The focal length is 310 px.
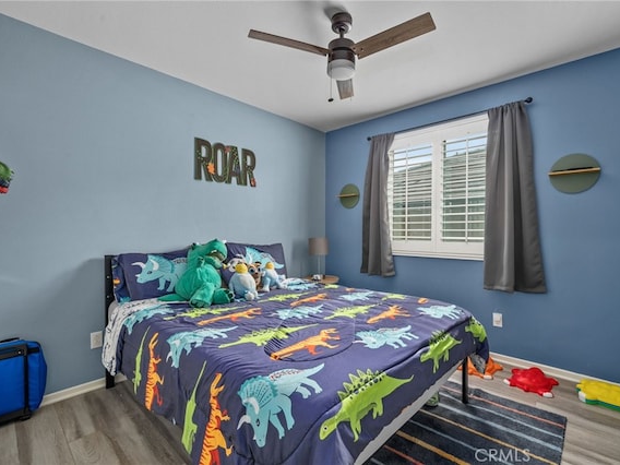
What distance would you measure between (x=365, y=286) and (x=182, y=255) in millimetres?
2197

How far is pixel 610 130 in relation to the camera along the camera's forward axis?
229 cm

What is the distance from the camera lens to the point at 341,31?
2.04 m

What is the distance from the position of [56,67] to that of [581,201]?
163 inches

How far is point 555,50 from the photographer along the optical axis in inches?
92.2

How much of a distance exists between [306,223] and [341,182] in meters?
0.73

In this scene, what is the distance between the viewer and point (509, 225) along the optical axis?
2674 mm

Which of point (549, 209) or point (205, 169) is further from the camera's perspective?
point (205, 169)

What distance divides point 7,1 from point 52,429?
8.64ft

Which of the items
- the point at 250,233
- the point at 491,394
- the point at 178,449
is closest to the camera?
the point at 178,449

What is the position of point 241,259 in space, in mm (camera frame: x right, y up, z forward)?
(-626, -248, 2925)

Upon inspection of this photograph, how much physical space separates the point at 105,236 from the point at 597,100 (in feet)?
13.2

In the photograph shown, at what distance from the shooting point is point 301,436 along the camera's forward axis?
99cm

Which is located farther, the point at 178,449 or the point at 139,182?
the point at 139,182

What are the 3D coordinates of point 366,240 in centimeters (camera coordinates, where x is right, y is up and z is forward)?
(71, -10, 383)

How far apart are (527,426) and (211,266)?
95.4 inches

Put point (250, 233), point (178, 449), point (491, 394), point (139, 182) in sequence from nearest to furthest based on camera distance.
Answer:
point (178, 449) → point (491, 394) → point (139, 182) → point (250, 233)

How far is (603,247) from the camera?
2327 mm

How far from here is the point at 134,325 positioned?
2.04 meters

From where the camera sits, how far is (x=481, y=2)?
1893 mm

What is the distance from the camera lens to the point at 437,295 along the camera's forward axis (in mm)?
3280

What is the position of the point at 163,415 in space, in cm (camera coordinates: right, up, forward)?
(-76, -95, 165)

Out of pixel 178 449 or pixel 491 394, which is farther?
pixel 491 394
